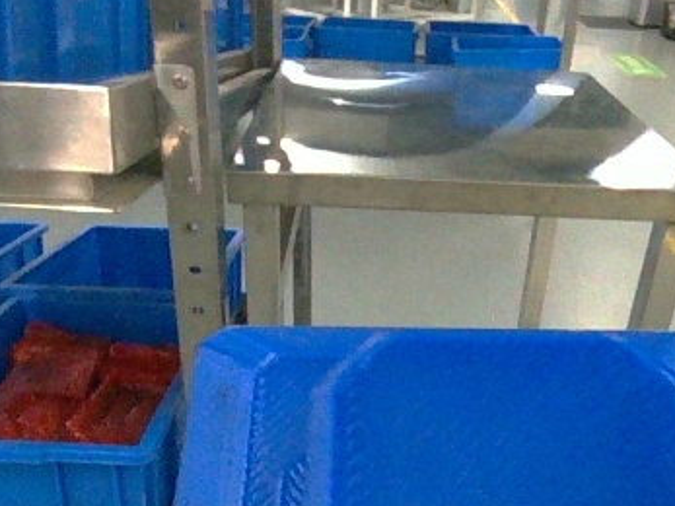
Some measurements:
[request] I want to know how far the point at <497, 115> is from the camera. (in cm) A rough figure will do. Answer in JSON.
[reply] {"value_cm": 113}
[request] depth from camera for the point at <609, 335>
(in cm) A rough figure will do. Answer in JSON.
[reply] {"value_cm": 7}
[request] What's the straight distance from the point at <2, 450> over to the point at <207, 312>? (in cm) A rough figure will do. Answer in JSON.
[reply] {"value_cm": 27}
